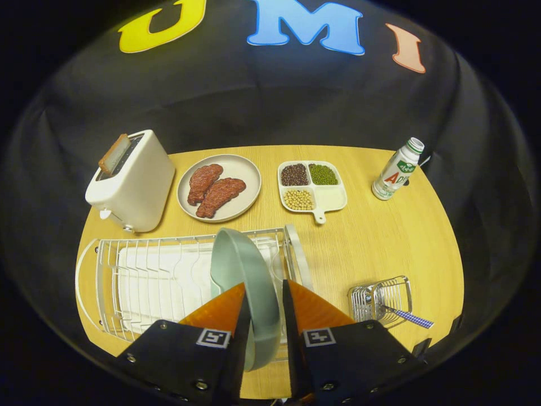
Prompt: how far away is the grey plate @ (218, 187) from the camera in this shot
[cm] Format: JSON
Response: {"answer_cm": 41.8}

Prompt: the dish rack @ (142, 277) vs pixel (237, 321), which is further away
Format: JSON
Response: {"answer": "dish rack @ (142, 277)"}

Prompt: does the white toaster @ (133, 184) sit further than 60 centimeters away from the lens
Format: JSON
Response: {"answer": false}

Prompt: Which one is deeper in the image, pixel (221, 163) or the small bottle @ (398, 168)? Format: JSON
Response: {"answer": "pixel (221, 163)"}

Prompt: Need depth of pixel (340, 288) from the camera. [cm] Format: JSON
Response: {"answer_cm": 29.7}

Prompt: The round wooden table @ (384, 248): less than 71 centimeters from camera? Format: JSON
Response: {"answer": true}

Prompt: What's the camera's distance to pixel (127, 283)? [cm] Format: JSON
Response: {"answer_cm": 26.8}

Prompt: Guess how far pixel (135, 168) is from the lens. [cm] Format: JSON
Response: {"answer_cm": 29.0}

